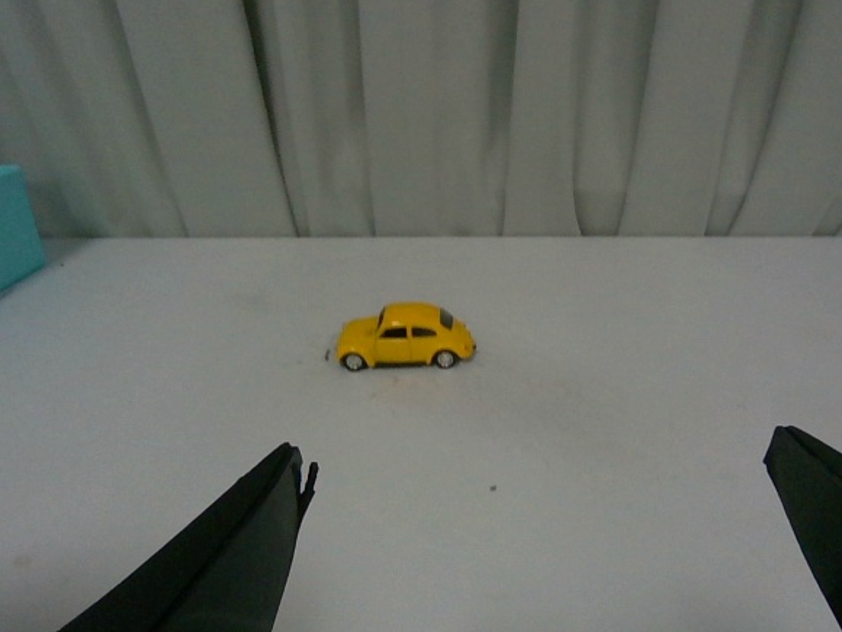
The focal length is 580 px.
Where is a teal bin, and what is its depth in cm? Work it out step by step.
Position in the image: (21, 246)
Opposite edges: (22, 173), (22, 278)
Apparent span = 278 - 173 = 105 px
Actual span ≈ 10.6 cm
Distance = focal length × actual span / apparent span = 580 × 10.6 / 105 = 58.6 cm
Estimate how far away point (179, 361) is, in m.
0.48
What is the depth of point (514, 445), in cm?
38.8
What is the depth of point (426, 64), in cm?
55.3
